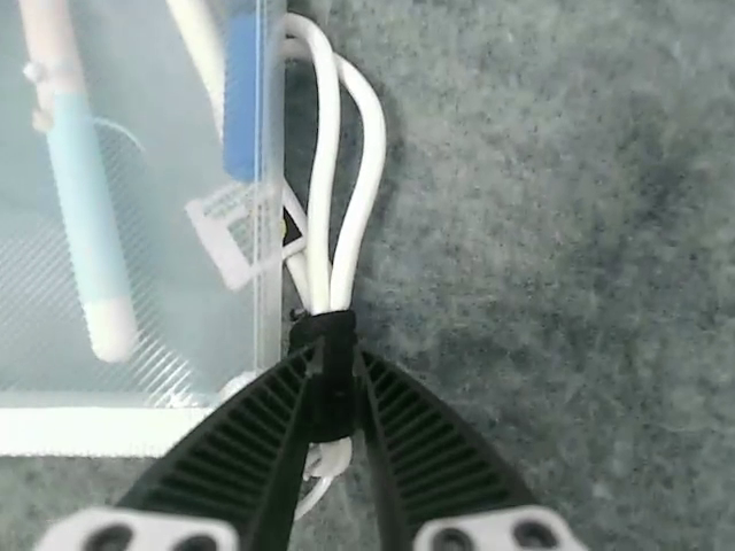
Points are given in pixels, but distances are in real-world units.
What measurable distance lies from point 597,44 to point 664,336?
8.5 centimetres

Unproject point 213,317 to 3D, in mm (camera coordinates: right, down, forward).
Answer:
(-41, 10, 128)

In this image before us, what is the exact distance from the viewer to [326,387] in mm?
120

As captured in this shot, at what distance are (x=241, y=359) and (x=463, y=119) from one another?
0.090 metres

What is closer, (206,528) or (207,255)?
(206,528)

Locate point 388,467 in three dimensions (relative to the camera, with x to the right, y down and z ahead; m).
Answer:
(0.002, 0.034, 0.092)

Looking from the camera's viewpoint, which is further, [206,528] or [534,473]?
[534,473]

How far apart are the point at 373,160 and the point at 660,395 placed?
0.316ft

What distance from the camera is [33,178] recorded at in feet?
0.426

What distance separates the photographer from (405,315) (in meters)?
0.141

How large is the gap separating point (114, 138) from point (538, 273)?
0.378 feet

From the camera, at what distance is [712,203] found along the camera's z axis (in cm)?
14.3

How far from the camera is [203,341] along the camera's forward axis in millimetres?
127

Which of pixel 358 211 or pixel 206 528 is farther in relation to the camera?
pixel 358 211

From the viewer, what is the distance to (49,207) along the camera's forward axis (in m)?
0.129

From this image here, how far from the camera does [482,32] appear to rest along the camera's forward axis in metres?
0.152

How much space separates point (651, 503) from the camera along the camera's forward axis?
0.133m
